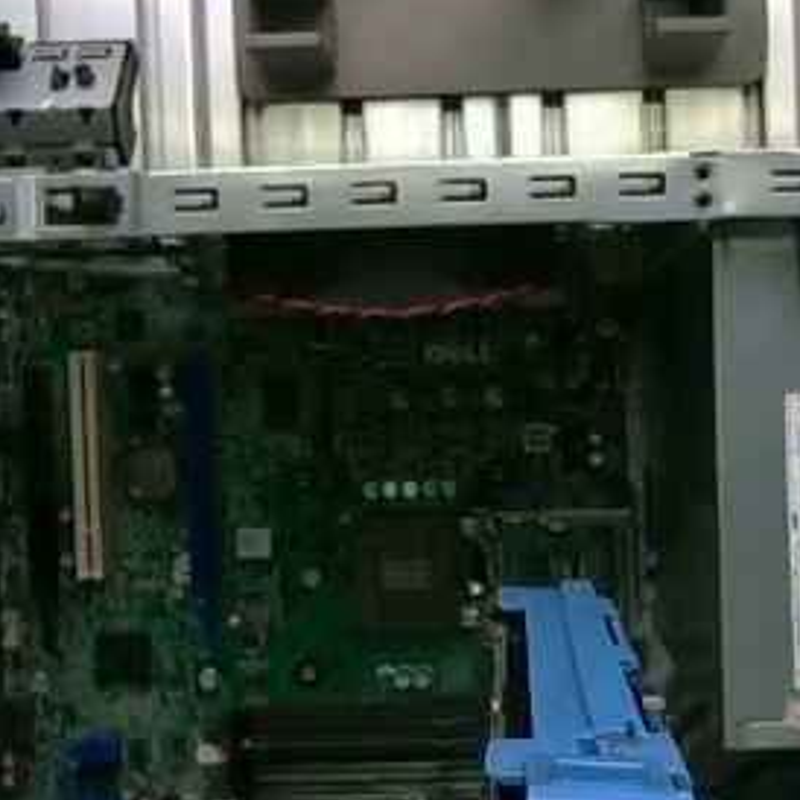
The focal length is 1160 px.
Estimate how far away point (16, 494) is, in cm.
44.3
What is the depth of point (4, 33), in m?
0.321
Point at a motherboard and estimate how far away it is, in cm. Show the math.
Pixel: (272, 503)
Opposite edges: (1, 575), (635, 575)
Size in the image = 635 - 1 = 634 px
Actual size ≈ 24.2 cm
Depth = focal length · actual size / size in the image = 1160 · 24.2 / 634 = 44.3 cm
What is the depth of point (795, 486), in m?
0.301
